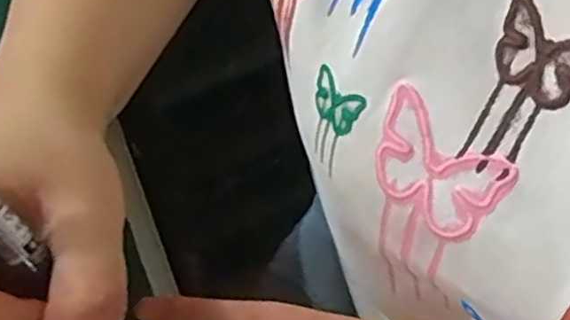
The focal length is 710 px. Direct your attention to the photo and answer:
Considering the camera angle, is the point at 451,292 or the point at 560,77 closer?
the point at 560,77

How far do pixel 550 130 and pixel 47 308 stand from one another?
0.151m

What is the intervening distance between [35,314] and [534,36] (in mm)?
159

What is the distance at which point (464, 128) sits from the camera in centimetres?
19.6

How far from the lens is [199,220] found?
2.427 ft

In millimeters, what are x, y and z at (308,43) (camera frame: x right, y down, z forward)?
(8, -36, 230)

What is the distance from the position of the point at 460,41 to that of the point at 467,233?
0.054m

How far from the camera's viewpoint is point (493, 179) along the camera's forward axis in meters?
0.192

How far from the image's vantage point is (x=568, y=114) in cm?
17.6

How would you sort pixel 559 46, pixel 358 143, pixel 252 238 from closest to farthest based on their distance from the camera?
pixel 559 46 → pixel 358 143 → pixel 252 238

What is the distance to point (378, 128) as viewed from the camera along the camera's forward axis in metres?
0.214

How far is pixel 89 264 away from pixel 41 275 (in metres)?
0.016

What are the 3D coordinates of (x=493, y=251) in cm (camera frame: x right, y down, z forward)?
(5.9, 2.6, 19.6)

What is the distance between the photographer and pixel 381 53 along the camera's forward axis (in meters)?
0.210

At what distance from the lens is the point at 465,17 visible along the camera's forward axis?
0.631ft

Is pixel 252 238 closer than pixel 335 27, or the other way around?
pixel 335 27

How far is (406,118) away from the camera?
20.7 cm

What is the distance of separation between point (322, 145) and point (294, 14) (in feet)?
0.141

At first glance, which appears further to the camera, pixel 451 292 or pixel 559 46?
pixel 451 292

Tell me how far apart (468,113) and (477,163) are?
14 millimetres

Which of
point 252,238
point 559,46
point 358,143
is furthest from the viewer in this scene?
point 252,238

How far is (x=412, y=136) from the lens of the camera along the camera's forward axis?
206 mm

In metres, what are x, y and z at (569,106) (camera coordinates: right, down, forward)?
(0.072, -0.013, 0.175)
